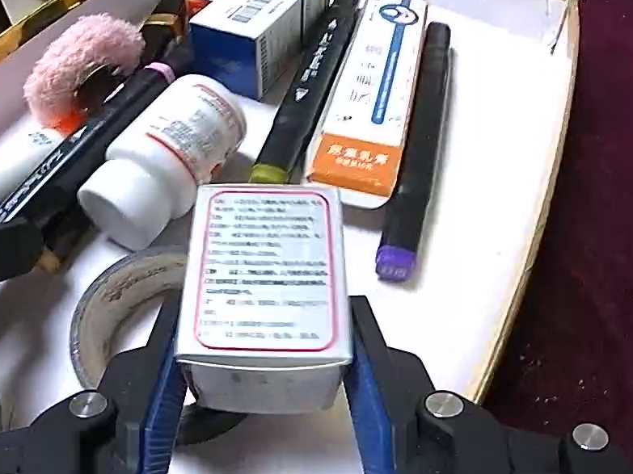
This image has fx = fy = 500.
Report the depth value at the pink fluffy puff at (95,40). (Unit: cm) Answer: 18.7
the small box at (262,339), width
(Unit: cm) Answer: 3.5
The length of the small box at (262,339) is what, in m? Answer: 0.054
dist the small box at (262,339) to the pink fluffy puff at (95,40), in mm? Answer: 144
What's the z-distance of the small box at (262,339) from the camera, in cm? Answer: 9.6
